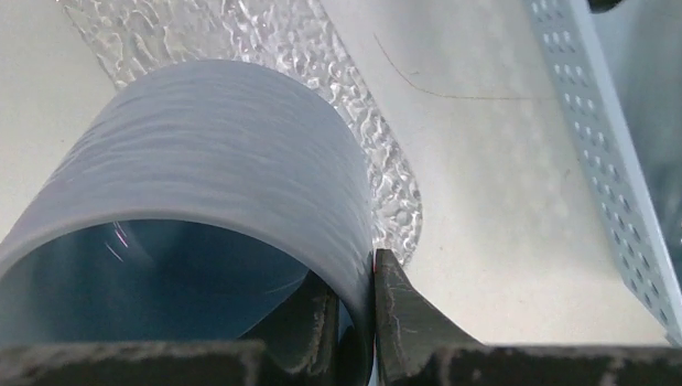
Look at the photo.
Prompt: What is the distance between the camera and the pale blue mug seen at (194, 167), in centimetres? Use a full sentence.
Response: From where the picture was taken, the pale blue mug seen at (194, 167) is about 10.3 centimetres away.

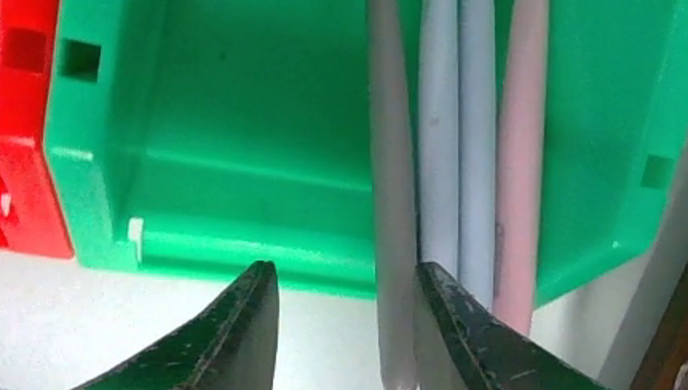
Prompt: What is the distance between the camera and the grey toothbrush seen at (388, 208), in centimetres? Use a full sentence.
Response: From where the picture was taken, the grey toothbrush seen at (388, 208) is about 15.6 centimetres away.

